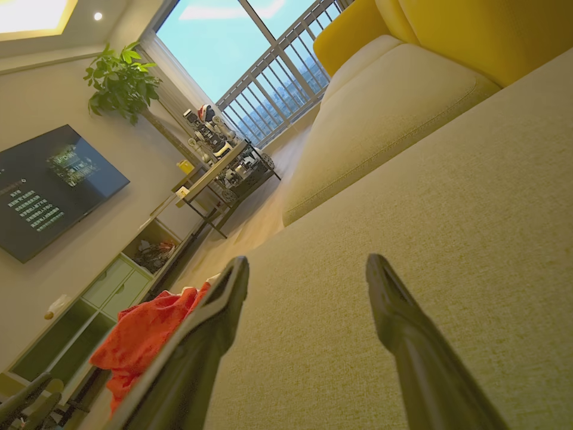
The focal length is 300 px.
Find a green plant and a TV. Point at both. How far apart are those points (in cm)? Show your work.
Green plant: pixel (120, 84), depth ~ 305.8 cm
TV: pixel (28, 192), depth ~ 218.0 cm
Difference across the image ~ 128.8 cm
Depth difference = 305.8 - 218.0 = 87.8 cm
Straight-line distance = sqrt(difference across the image**2 + depth difference**2) = sqrt(128.8**2 + 87.8**2) = 155.9 cm
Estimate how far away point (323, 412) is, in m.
0.22
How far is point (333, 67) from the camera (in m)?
2.63
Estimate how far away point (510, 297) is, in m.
0.18
